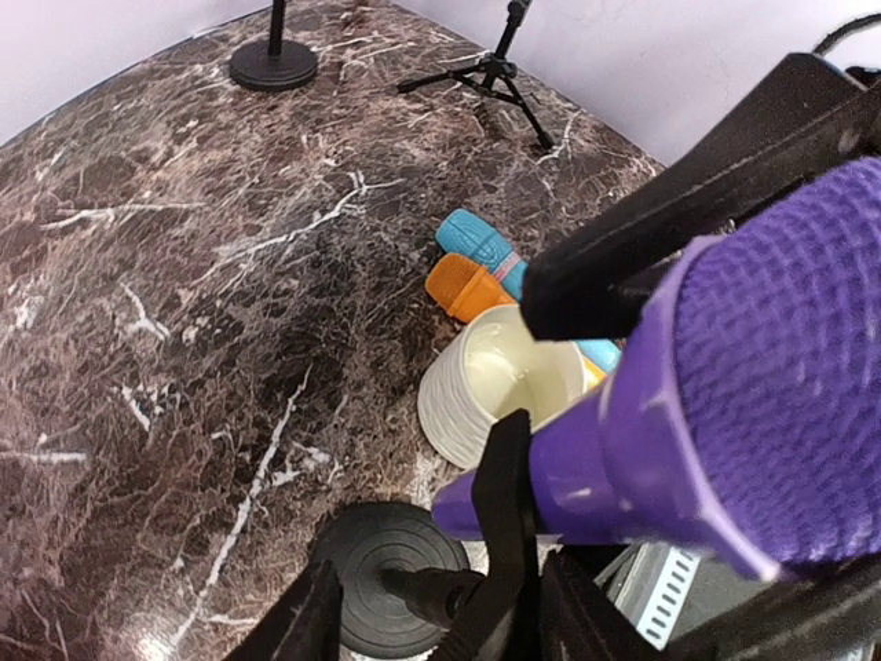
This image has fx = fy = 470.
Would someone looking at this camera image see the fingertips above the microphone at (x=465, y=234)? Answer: No.
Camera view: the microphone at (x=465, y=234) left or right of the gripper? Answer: Right.
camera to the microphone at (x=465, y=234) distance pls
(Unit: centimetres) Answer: About 38.9 cm.
